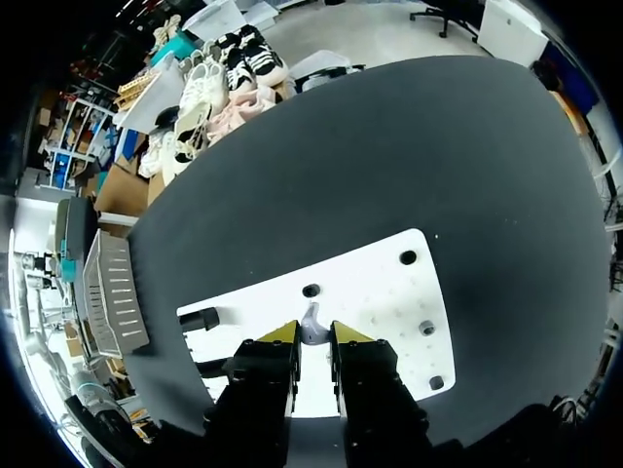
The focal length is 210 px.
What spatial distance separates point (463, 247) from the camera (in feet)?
0.462

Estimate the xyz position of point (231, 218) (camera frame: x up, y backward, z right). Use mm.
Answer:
(28, -206, -91)

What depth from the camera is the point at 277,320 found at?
177 millimetres

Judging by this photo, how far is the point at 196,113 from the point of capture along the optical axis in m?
0.466

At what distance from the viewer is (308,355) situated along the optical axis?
0.549 ft

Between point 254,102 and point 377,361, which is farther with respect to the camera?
point 254,102

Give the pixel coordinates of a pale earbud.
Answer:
(311, 323)

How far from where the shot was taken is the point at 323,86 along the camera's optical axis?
0.184 meters

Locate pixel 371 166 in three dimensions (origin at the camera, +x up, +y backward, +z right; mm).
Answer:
(69, -167, 49)

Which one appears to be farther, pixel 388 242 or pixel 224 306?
pixel 224 306

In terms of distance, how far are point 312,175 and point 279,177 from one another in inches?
1.34

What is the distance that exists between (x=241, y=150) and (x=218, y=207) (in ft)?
0.232

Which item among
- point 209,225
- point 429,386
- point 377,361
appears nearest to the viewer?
point 377,361

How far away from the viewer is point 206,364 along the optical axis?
0.582 ft

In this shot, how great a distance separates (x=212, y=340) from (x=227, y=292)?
6.5 cm

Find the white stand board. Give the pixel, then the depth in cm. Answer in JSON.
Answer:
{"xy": [384, 293], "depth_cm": 15.2}

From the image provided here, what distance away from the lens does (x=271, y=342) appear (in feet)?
0.288

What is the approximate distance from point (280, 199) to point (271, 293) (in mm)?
89

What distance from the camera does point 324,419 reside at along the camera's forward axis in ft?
0.547
